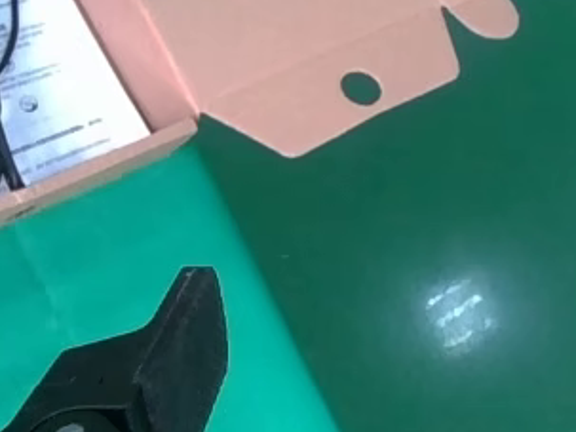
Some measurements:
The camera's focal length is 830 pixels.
- distance camera to pixel x=481, y=373: 55.9 centimetres
- dist pixel x=318, y=52 to pixel x=96, y=0: 12.2 centimetres
- pixel x=274, y=10 → pixel x=481, y=373 length: 28.0 centimetres
- range pixel x=111, y=284 to pixel x=31, y=305: 4.0 centimetres
- pixel x=96, y=0 camera distance: 47.3 centimetres
- pixel x=31, y=305 depth estimate: 43.6 centimetres
